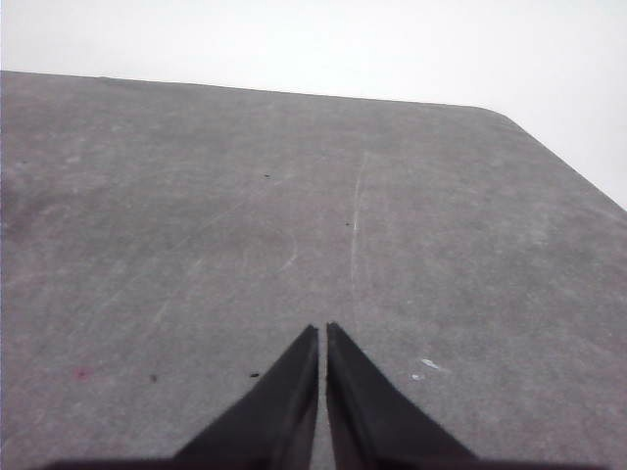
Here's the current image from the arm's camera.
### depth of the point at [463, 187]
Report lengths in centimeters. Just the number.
47.3

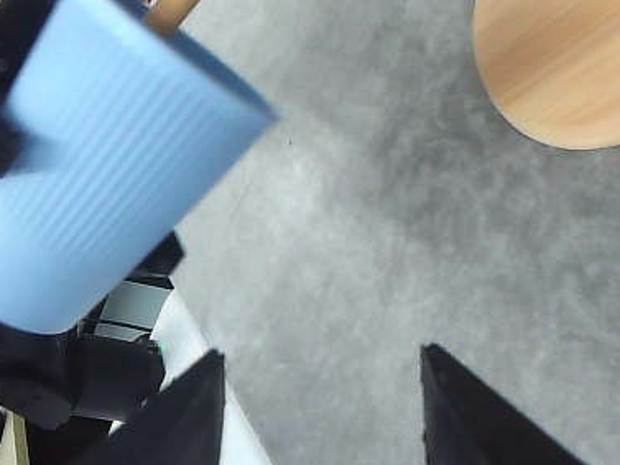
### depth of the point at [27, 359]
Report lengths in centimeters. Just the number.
53.9

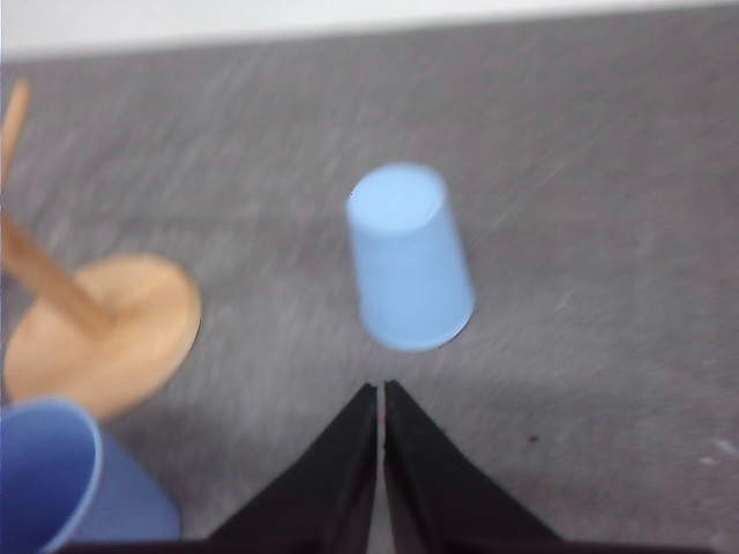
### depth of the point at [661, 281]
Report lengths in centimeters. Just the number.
36.7

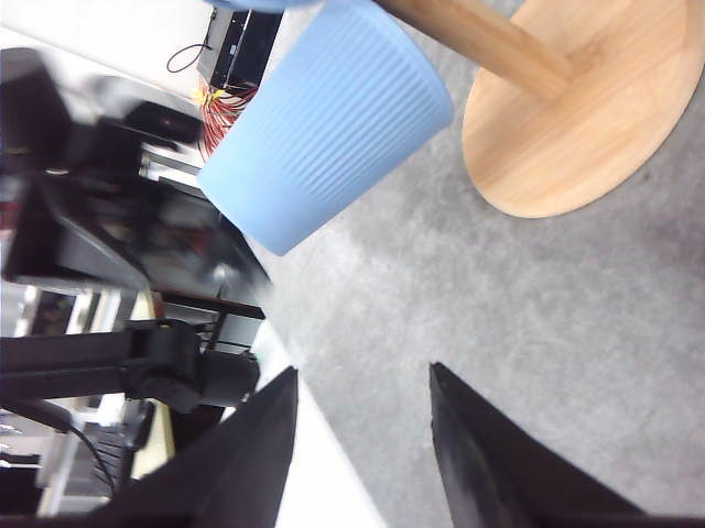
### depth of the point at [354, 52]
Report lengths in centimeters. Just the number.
17.7

